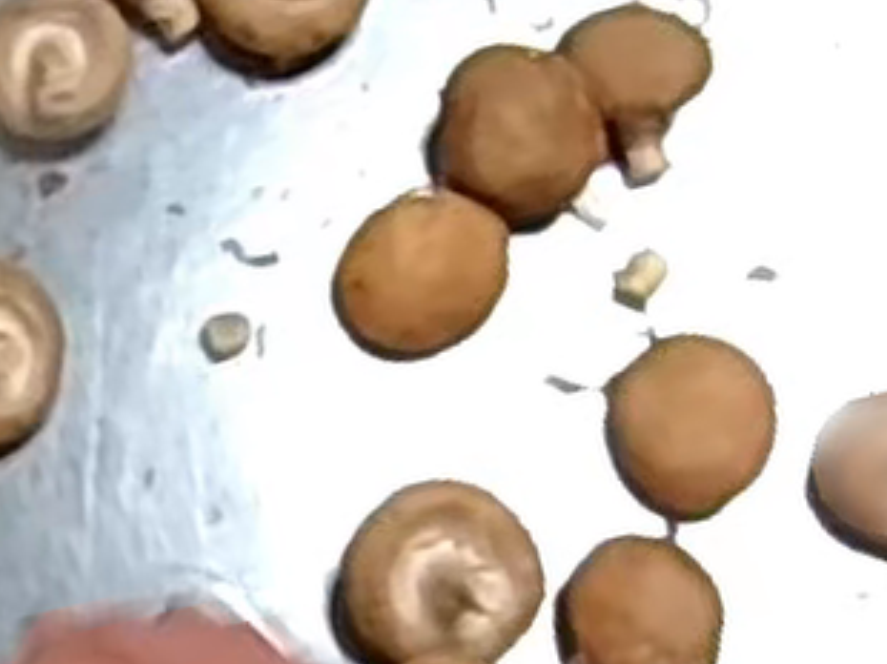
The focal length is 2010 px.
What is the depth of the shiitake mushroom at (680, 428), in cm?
49.0
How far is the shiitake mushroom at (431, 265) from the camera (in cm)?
50.9
